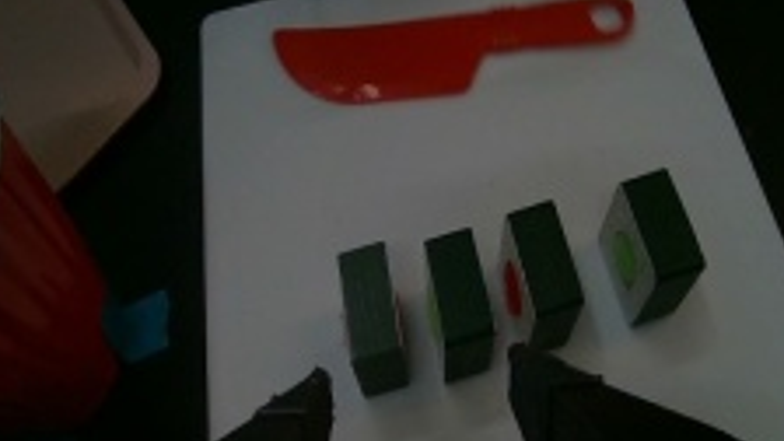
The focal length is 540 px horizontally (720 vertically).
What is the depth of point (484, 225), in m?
0.232
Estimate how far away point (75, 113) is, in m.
0.273
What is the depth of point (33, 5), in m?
0.300
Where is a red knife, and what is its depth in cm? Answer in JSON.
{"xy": [435, 54], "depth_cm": 26.0}
